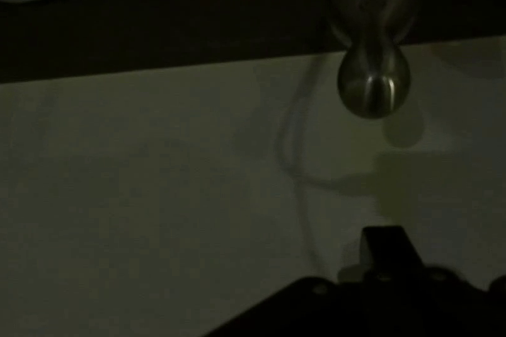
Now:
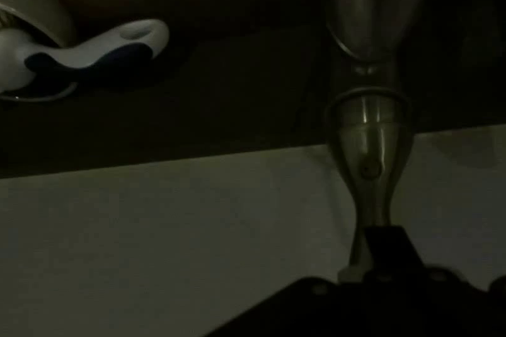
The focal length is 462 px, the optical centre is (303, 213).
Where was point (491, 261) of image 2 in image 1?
[496, 176]
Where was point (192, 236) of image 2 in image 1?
[176, 149]
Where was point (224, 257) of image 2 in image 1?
[210, 171]
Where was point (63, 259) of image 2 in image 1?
[37, 172]
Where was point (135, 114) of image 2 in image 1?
[121, 21]
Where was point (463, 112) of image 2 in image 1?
[472, 20]
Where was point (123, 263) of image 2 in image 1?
[101, 176]
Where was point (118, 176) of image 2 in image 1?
[100, 87]
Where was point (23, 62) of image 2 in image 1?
out of view
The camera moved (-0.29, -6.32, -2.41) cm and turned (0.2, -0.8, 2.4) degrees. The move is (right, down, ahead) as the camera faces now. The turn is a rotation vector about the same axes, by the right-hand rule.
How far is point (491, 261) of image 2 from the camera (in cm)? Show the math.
Same point in image 1: (496, 176)
Lens distortion: small
Corrected for the turn = (496, 176) rotated by (-0.2, 0.8, -2.4) degrees = (502, 169)
Disparity in y = 169 - 261 = -92 px
Pixels from centre = 169 - 213 = -44 px
Depth = (focal length × move down - pixels from centre × move ahead) / disparity = (462 × (-6.32) - (-44) × (-2.41)) / (-92) = (-2919.84 - 106.04) / (-92) = -3025.88 / (-92) = 32.9 cm
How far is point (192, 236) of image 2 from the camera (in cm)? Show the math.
Same point in image 1: (176, 149)
Lens distortion: small
Corrected for the turn = (176, 149) rotated by (-0.2, 0.8, -2.4) degrees = (180, 156)
Disparity in y = 156 - 236 = -80 px
Pixels from centre = 156 - 213 = -57 px
Depth = (focal length × move down - pixels from centre × move ahead) / disparity = (462 × (-6.32) - (-57) × (-2.41)) / (-80) = (-2919.84 - 137.37) / (-80) = -3057.21 / (-80) = 38.2 cm
